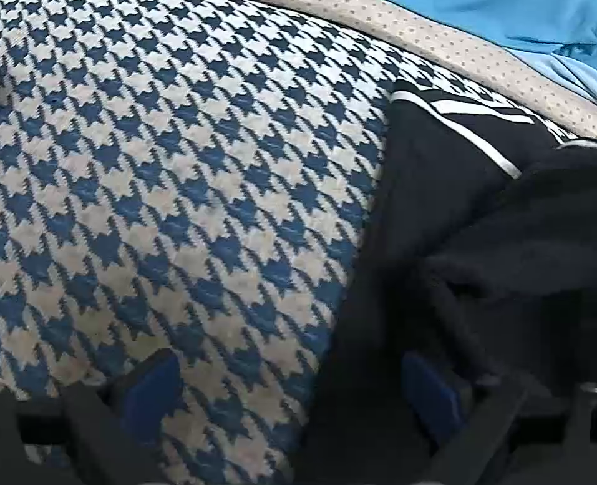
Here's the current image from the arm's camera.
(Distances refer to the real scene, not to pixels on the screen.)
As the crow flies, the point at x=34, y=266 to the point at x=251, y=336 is 10cm.
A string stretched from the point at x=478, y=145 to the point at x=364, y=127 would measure 7cm.
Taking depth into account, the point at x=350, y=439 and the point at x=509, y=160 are 19cm apart.
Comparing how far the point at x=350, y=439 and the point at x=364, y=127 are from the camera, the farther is the point at x=364, y=127.
